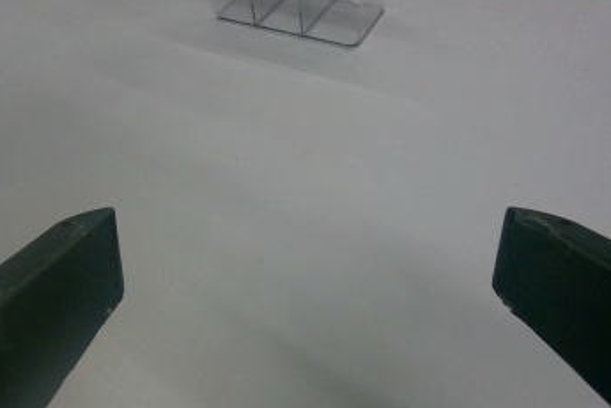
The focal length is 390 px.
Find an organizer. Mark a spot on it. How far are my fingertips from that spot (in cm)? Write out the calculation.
Where the fingertips would meet: at (300, 218), depth ≈ 11.2 cm
Organizer: at (326, 13), depth ≈ 26.9 cm
Ahead = object depth − fingertip depth = 26.9 − 11.2 = 15.7 cm
Right of the fingertips ≈ 3.1 cm
Down from the fingertips ≈ -13.4 cm
Distance = √(ahead² + right² + down²) = √(15.7² + 3.1² + (-13.4)²) = 20.9 cm
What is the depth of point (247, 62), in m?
0.280
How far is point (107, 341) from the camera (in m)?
0.172
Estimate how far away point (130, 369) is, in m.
0.164
